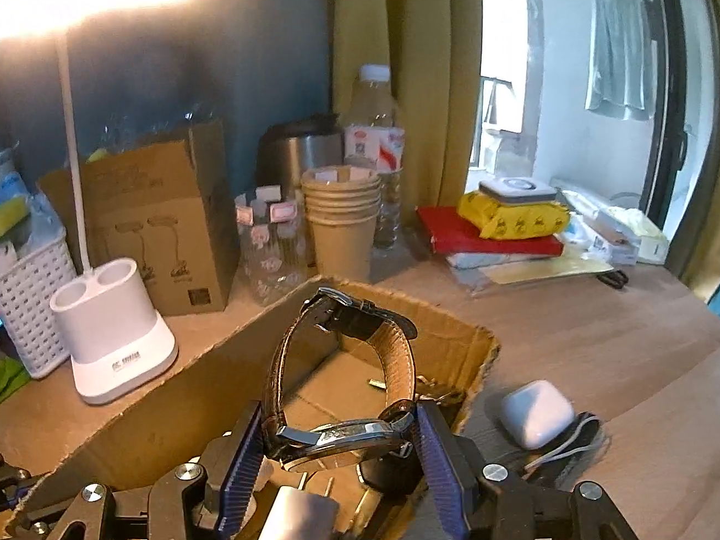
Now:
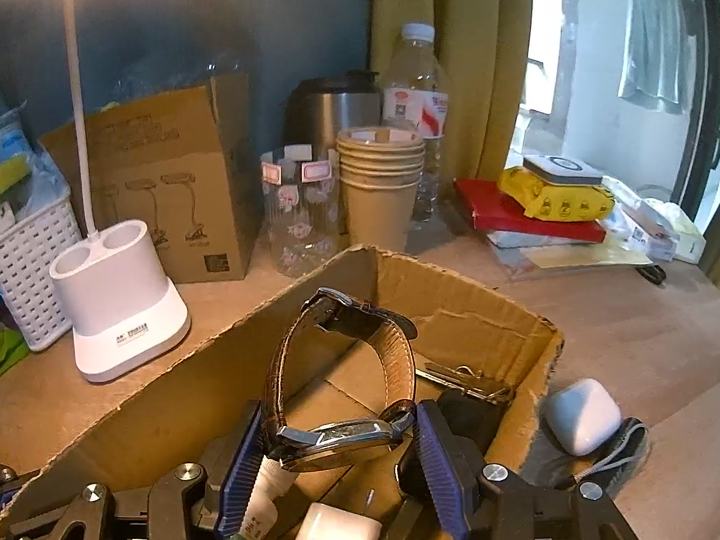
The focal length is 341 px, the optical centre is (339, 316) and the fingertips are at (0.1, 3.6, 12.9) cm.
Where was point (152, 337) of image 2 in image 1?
[143, 364]
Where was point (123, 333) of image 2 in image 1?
[117, 360]
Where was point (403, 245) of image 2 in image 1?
[366, 273]
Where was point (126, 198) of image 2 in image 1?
[116, 239]
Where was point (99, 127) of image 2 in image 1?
[91, 176]
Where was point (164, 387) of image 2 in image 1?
[159, 398]
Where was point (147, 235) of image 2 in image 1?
[137, 272]
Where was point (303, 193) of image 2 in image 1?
[274, 230]
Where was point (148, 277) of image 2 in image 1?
[139, 309]
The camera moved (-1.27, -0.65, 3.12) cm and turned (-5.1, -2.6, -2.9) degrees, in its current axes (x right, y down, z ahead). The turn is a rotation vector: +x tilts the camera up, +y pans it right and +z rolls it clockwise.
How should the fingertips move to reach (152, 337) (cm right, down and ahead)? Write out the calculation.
Same point in image 1: (143, 364)
Lens distortion: too large to triangulate
Estimated depth ~ 22.4 cm
Right of the camera ~ -13.9 cm
Down from the camera ~ 1.6 cm
From the fingertips = (right, down, depth) - fingertips = (-13.9, 1.6, 22.4) - (0.1, 3.6, 12.9) = (-14.0, -2.0, 9.5) cm
Is that point where the fingertips would close? no
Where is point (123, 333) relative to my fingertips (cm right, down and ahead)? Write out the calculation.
Same point in image 1: (117, 360)
Lens distortion: too large to triangulate
Estimated depth ~ 22.6 cm
Right of the camera ~ -16.9 cm
Down from the camera ~ 1.3 cm
From the fingertips = (right, down, depth) - fingertips = (-16.9, 1.3, 22.6) - (0.1, 3.6, 12.9) = (-17.0, -2.3, 9.7) cm
Is that point where the fingertips would close? no
